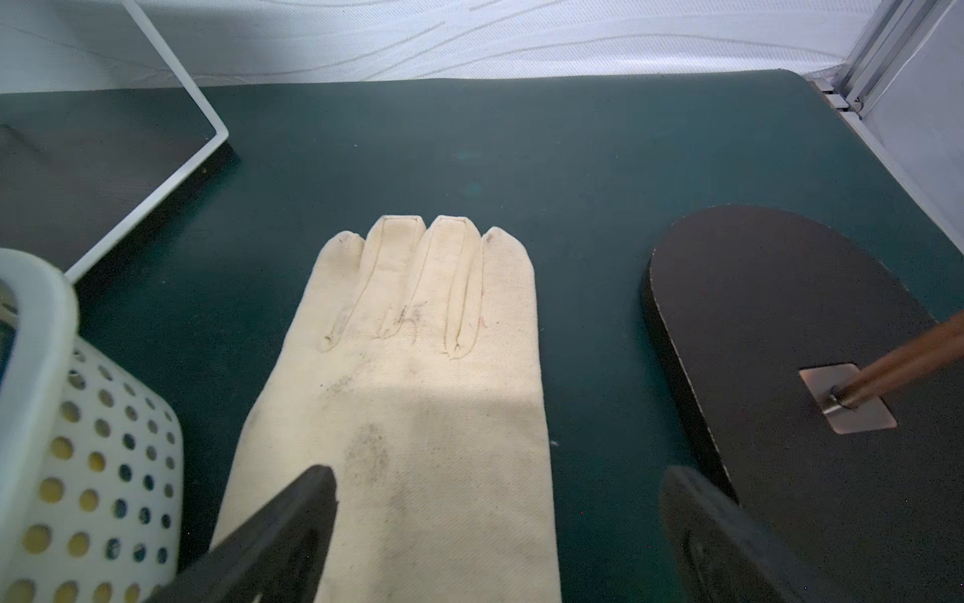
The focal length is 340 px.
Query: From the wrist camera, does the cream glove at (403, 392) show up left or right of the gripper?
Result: left
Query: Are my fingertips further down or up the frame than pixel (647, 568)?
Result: up
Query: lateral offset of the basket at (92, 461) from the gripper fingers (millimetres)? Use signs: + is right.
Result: -139
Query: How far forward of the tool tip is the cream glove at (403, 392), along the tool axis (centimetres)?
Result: 6.6
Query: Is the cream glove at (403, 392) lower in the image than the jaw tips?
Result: no
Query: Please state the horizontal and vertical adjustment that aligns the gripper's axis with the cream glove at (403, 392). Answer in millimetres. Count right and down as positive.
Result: (-43, 26)
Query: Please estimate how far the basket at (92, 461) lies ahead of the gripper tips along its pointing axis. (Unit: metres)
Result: 0.017
